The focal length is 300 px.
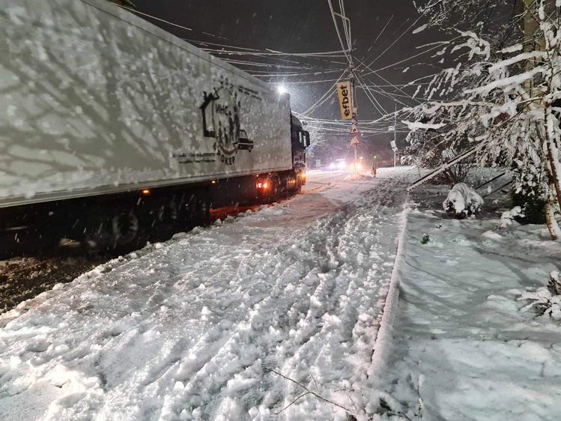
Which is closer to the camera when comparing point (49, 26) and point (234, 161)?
point (49, 26)

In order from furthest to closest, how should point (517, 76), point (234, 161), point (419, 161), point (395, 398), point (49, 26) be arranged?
point (419, 161) → point (234, 161) → point (49, 26) → point (517, 76) → point (395, 398)

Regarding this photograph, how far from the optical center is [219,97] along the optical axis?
760 cm

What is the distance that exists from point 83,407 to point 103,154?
376 centimetres

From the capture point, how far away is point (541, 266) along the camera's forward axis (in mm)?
3847

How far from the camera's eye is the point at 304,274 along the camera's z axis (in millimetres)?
4332

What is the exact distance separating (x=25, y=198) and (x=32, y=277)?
163 cm

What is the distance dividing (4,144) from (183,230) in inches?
159

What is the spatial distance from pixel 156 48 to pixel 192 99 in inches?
47.3

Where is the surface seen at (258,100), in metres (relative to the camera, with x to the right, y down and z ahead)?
(-0.71, -3.60, 9.83)

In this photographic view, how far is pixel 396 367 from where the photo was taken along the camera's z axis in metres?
2.31

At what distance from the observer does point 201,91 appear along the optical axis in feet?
22.7

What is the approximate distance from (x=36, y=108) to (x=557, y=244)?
7.48 metres

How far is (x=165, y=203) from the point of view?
664cm

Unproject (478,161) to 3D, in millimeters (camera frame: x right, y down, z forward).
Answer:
(3718, -921, 5615)

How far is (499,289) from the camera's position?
3440mm

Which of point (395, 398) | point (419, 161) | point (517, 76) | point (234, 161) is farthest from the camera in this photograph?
point (419, 161)

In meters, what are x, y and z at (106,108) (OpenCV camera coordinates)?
(-2.76, -1.62, 4.77)

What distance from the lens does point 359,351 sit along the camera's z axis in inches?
101

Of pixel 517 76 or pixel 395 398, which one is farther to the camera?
pixel 517 76

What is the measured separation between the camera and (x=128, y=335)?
2.93m

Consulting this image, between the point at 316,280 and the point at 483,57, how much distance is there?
4313 millimetres

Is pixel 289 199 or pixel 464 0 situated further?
pixel 289 199
